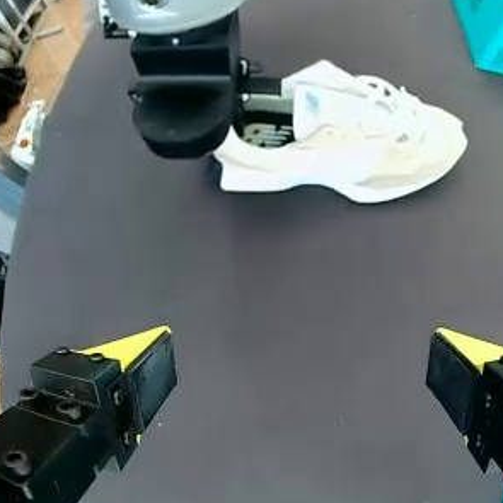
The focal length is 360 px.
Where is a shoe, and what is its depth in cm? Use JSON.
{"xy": [348, 135], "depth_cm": 33.1}
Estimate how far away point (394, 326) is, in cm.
35.6
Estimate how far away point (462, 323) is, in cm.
35.7
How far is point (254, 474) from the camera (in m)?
0.295
